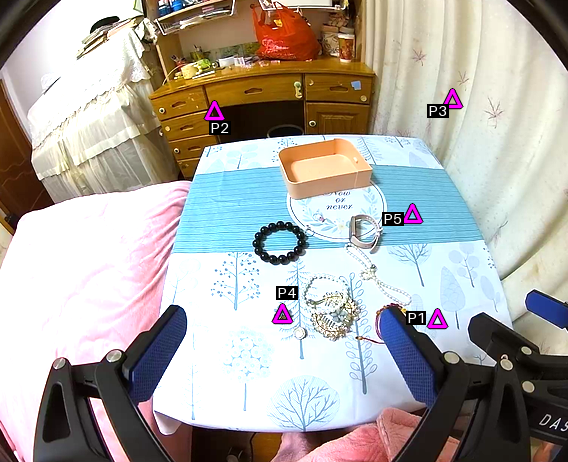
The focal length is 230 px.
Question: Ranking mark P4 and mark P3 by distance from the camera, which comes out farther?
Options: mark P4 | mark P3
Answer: mark P3

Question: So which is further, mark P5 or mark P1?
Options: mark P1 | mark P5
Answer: mark P5

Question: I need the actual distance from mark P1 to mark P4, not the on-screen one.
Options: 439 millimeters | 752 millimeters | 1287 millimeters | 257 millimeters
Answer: 257 millimeters

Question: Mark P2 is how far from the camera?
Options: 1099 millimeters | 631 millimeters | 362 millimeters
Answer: 1099 millimeters

